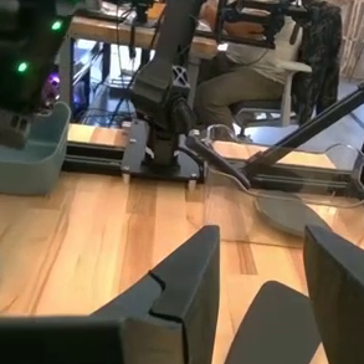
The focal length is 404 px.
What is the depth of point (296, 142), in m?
0.67
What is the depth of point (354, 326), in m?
0.07
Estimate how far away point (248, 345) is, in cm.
38.7
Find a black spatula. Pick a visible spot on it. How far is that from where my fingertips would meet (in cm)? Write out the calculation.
Where the fingertips would meet: at (266, 243), depth ≈ 11.0 cm
Black spatula: at (262, 330), depth ≈ 39.7 cm
Forward = object depth - fingertip depth = 39.7 - 11.0 = 28.7 cm
Right of the fingertips ≈ 2.3 cm
Down from the fingertips ≈ 13.7 cm
Distance = √(forward² + right² + down²) = √(28.7² + 2.3² + 13.7²) = 31.9 cm
